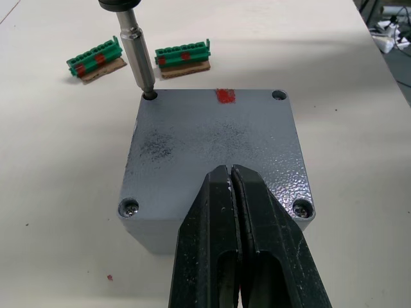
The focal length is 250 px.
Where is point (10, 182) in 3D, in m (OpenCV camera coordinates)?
(-0.119, 0.018, 0.152)

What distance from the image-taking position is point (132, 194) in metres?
0.097

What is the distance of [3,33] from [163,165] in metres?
0.260

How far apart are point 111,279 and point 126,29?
0.119m

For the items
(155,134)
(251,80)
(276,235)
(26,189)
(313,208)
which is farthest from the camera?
(251,80)

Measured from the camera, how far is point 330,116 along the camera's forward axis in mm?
182

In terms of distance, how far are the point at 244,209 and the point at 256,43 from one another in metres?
0.204

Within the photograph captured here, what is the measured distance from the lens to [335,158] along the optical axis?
0.527 ft

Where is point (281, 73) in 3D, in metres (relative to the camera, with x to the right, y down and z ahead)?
(0.063, -0.068, 0.210)

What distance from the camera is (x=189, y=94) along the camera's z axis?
0.411 feet

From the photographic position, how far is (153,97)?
0.122 metres

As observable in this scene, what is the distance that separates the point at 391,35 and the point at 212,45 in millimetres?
1336

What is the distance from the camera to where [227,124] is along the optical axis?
116mm

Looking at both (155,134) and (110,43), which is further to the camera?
(110,43)

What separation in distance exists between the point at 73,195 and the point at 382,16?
1614 millimetres

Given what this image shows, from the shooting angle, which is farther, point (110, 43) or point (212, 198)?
point (110, 43)

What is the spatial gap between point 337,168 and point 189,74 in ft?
0.438

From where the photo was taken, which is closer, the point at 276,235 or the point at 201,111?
the point at 276,235

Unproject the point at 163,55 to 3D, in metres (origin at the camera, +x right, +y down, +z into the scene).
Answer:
(-0.034, -0.078, 0.200)

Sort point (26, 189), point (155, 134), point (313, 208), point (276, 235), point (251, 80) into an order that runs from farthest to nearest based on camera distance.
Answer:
1. point (251, 80)
2. point (26, 189)
3. point (155, 134)
4. point (313, 208)
5. point (276, 235)

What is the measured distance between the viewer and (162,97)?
123 mm

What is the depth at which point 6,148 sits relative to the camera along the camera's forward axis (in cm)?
16.7

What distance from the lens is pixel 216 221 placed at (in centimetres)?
6.5
